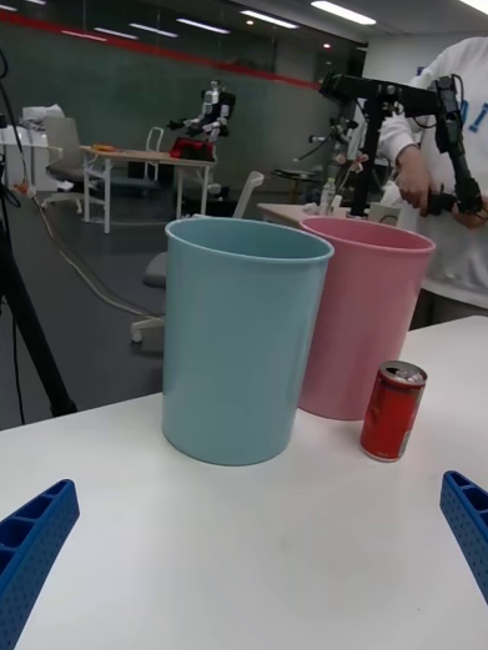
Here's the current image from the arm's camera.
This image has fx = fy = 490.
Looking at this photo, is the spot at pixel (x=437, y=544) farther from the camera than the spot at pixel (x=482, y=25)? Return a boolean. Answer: False
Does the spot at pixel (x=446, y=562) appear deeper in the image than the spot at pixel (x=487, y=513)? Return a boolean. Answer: True
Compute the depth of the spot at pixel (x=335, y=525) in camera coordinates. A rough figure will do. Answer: ~40cm
